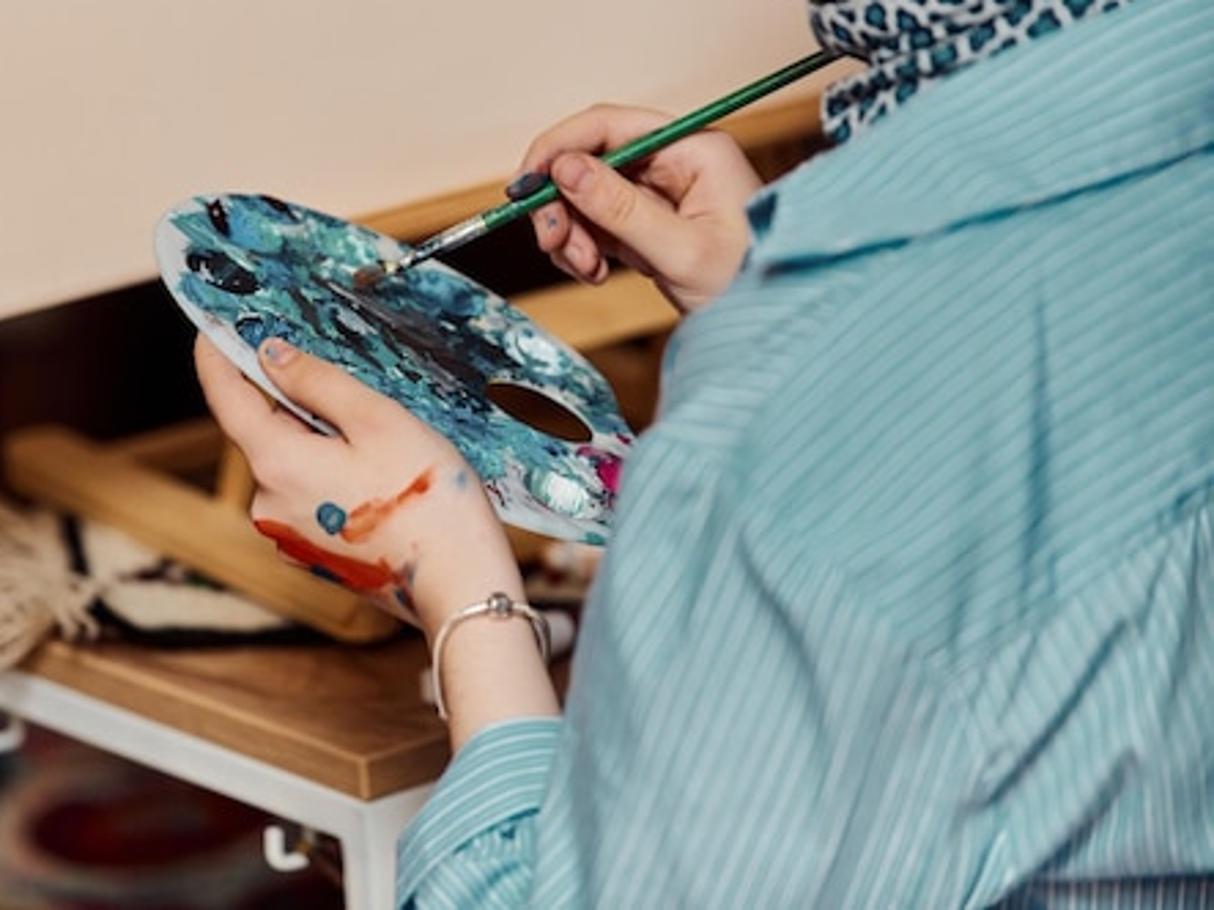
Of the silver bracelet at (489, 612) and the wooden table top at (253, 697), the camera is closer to the silver bracelet.
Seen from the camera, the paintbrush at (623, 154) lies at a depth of 1.8 metres.
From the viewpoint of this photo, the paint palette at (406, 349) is 1.8 metres away.
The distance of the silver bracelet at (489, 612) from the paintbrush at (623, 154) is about 0.3 metres.
